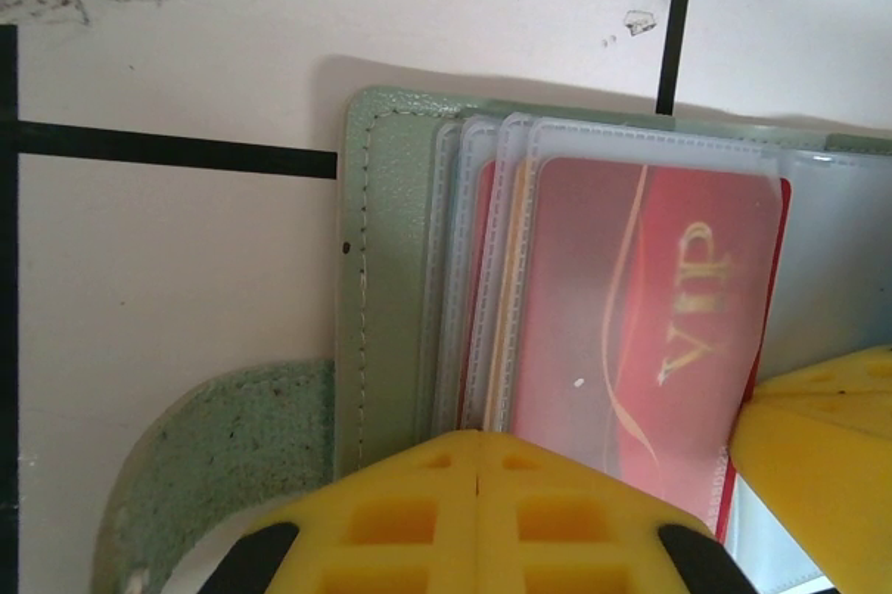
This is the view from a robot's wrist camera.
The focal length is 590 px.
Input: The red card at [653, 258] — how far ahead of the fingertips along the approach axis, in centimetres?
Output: About 2.1 cm.
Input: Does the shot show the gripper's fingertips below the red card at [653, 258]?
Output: Yes.
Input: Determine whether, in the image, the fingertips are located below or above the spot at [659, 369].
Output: Below.
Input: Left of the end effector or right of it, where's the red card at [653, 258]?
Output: Right!
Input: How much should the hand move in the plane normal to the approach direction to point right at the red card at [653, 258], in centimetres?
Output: 3.1 cm right, 2.5 cm up.
